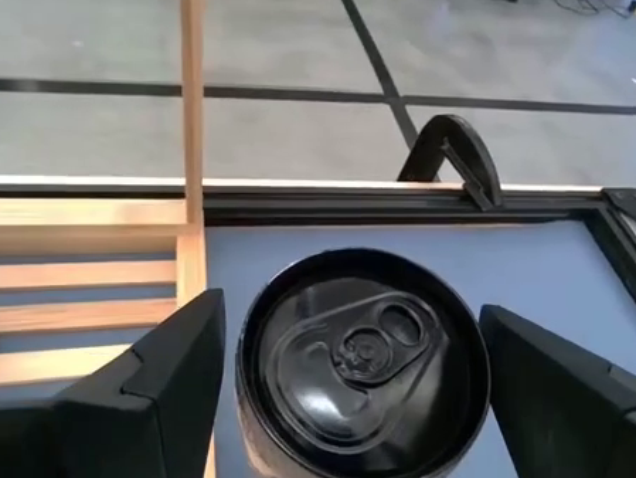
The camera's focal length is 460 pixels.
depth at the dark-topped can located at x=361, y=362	9.4 centimeters
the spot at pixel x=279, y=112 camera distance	169.2 centimeters
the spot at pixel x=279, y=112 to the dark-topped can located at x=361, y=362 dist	167.7 centimeters
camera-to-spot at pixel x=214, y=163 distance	146.3 centimeters
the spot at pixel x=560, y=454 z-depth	7.6 centimeters
